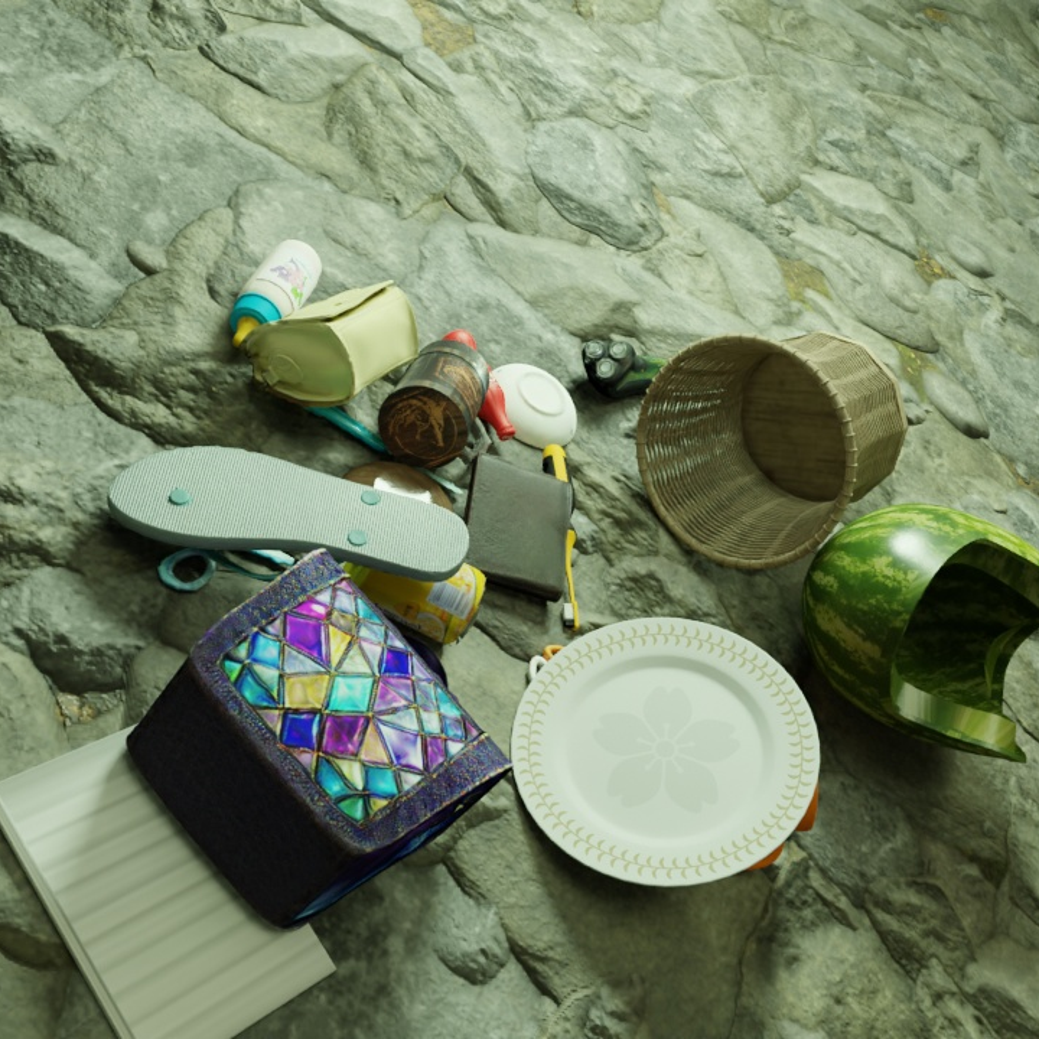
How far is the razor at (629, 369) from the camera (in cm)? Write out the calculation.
Edge pixels: (583, 362), (666, 362)
True size across the view ≈ 8.8 cm
Size in the image = 666 − 583 = 83 px
Focal length ≈ 1320 px
Distance from the camera = focal length × true size ÷ size in the image = 1320 × 8.8 ÷ 83 = 140.0 cm
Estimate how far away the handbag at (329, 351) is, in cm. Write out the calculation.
Edge pixels: (254, 378), (412, 309)
True size across the view ≈ 14.7 cm
Size in the image = √((412 − 254)² + (378 − 309)²) = 172 px
Distance from the camera = focal length × true size ÷ size in the image = 1320 × 14.7 ÷ 172 = 112.8 cm
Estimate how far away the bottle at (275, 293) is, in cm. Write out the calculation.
Edge pixels: (312, 247), (234, 344)
True size across the view ≈ 11.1 cm
Size in the image = √((312 − 234)² + (344 − 247)²) = 124 px
Distance from the camera = focal length × true size ÷ size in the image = 1320 × 11.1 ÷ 124 = 118.2 cm
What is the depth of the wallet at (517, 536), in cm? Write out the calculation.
Edge pixels: (475, 457), (558, 599)
True size across the view ≈ 14.5 cm
Size in the image = √((558 − 475)² + (599 − 457)²) = 164 px
Distance from the camera = focal length × true size ÷ size in the image = 1320 × 14.5 ÷ 164 = 116.7 cm
